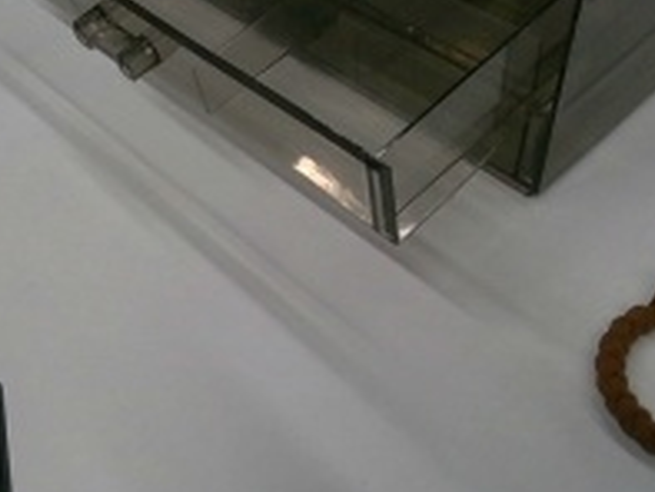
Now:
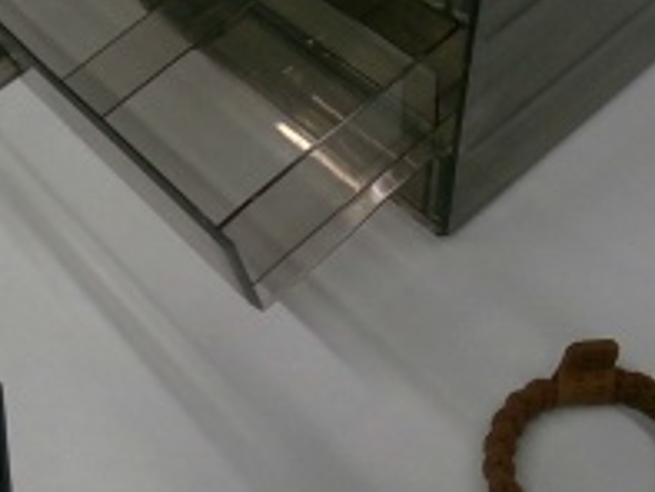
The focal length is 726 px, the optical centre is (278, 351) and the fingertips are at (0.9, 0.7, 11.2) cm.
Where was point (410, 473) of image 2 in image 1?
[528, 393]
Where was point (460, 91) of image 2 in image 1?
[564, 49]
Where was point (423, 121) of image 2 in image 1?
[522, 87]
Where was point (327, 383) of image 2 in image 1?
[442, 323]
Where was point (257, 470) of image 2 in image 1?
[385, 399]
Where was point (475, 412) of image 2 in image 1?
[581, 338]
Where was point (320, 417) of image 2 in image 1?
[439, 351]
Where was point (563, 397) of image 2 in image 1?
out of view
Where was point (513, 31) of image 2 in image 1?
out of view
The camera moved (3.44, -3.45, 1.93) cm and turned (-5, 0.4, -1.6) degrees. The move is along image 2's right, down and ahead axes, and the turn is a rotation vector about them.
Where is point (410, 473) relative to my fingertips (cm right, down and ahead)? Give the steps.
Match in image 1: (528, 393)
Lens distortion: small
Without the rotation = (528, 393) rotated by (5, -0.4, 1.6) degrees = (522, 336)
Parallax in y = 336 - 473 = -137 px
Pixels from centre = 336 - 351 = -15 px
Depth = (focal length * move down - pixels from centre * move ahead) / parallax = (726 * (-3.45) - (-15) * 1.93) / (-137) = (-2504.7 - (-28.95)) / (-137) = -2475.75 / (-137) = 18.1 cm
Right of the camera = (x - centre x) * depth / focal length = (410 - 278) * 18.1 / 726 = 3.3 cm
Down from the camera = (y - centre y) * depth / focal length = (473 - 351) * 18.1 / 726 = 3.0 cm
From the fingertips = (right, down, depth) - fingertips = (3.3, 3.0, 18.1) - (0.9, 0.7, 11.2) = (2.4, 2.3, 6.9) cm
Between the fingers? no
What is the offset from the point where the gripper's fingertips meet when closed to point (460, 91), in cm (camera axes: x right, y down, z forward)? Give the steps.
Match in image 1: (564, 49)
Lens distortion: small
Without the rotation = (564, 49) rotated by (5, -0.4, 1.6) degrees = (579, -19)
Parallax in x = 579 - 460 = 119 px
Pixels from centre = 579 - 278 = 301 px
Depth = (focal length * move right - pixels from centre * move ahead) / parallax = (726 * 3.44 - 301 * 1.93) / 119 = (2497.44 - 580.93) / 119 = 1916.51 / 119 = 16.1 cm
Right of the camera = (x - centre x) * depth / focal length = (460 - 278) * 16.1 / 726 = 4.0 cm
Down from the camera = (y - centre y) * depth / focal length = (91 - 351) * 16.1 / 726 = -5.8 cm
From the fingertips = (right, down, depth) - fingertips = (4.0, -5.8, 16.1) - (0.9, 0.7, 11.2) = (3.1, -6.5, 4.9) cm
Between the fingers? no
